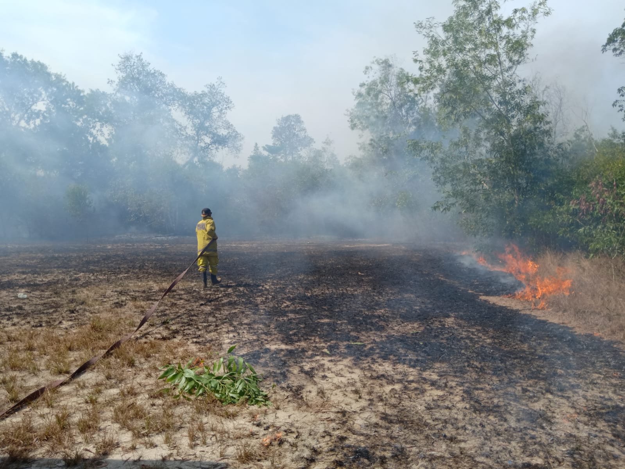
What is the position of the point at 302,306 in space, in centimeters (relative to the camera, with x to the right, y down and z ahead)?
(-20, 142, 870)

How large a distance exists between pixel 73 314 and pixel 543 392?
731cm

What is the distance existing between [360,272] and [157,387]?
378 inches

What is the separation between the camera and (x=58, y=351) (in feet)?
18.1

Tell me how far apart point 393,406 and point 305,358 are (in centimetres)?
167

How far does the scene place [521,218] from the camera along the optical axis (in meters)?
14.0

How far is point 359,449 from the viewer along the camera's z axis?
337 centimetres

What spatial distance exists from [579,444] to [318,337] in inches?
146

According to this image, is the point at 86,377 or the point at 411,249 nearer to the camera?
the point at 86,377

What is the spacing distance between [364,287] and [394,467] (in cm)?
792

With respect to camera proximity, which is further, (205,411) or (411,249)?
(411,249)

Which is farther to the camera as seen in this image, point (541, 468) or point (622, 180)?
point (622, 180)

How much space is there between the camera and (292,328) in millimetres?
7035

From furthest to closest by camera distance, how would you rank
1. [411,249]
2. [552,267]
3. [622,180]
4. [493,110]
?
[411,249]
[493,110]
[552,267]
[622,180]

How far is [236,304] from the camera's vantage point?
8812 mm

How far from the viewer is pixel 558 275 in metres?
10.1

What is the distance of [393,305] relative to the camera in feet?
29.2

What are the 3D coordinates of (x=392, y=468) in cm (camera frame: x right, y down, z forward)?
(57, 165, 312)

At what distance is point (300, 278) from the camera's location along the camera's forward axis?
40.2 ft

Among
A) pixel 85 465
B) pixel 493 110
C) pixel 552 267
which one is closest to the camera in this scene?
pixel 85 465

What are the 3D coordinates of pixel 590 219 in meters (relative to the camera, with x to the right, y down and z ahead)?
(6.68, -0.36, 10.61)

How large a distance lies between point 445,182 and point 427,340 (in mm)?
11573

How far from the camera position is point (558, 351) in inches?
233
